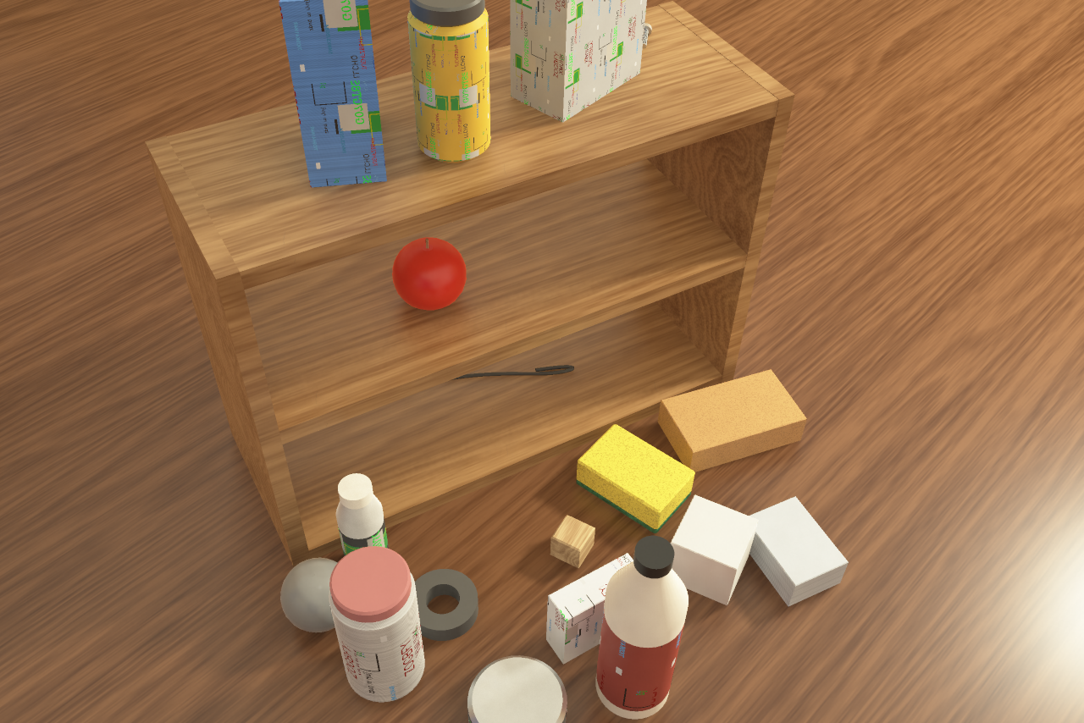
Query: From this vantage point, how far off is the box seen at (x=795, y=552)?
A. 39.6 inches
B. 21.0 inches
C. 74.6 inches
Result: A
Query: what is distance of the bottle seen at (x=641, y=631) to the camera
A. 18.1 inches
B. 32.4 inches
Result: B
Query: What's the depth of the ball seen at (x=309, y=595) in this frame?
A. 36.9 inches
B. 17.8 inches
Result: A
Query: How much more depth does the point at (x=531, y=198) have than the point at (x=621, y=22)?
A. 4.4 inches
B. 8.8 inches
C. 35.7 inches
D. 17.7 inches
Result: B
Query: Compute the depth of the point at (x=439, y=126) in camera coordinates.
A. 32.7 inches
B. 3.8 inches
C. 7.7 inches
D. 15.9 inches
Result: A
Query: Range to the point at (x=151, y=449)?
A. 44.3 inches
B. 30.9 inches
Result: A
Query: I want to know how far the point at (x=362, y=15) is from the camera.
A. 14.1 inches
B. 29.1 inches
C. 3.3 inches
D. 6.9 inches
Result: B
